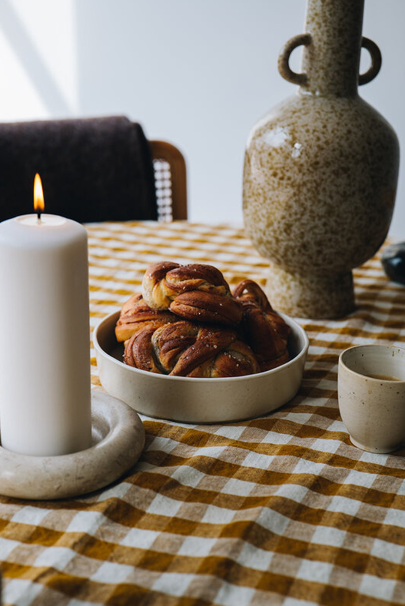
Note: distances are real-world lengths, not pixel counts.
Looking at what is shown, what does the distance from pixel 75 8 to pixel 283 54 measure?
242 centimetres

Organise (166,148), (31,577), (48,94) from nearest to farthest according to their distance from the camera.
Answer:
(31,577) < (166,148) < (48,94)

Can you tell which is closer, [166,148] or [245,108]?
[166,148]

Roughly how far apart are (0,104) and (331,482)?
2941mm

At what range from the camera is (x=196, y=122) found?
3023 mm

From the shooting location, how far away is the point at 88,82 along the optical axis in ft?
10.2

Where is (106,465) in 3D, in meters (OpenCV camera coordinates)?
(-0.08, 0.13, 0.55)

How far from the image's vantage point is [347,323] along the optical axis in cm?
97

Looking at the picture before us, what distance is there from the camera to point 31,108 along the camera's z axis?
3156 mm

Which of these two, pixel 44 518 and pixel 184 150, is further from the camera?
pixel 184 150

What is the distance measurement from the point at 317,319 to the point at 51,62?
255cm

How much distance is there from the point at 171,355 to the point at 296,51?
223 centimetres

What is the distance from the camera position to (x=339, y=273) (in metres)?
0.98

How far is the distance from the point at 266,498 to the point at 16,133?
1151 millimetres

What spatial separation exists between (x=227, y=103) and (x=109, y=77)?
0.57 meters

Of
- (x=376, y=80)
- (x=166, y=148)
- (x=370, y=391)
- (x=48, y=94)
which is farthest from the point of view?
(x=48, y=94)

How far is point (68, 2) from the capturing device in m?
2.98

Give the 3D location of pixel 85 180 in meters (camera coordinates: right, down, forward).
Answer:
(-0.27, -0.28, 1.51)

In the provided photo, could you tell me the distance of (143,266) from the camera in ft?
3.82

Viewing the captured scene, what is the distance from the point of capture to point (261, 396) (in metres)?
0.67

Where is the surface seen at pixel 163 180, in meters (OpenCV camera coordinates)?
(-0.09, -0.30, 1.61)

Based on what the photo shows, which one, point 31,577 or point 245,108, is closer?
point 31,577

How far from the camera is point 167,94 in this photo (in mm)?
3010
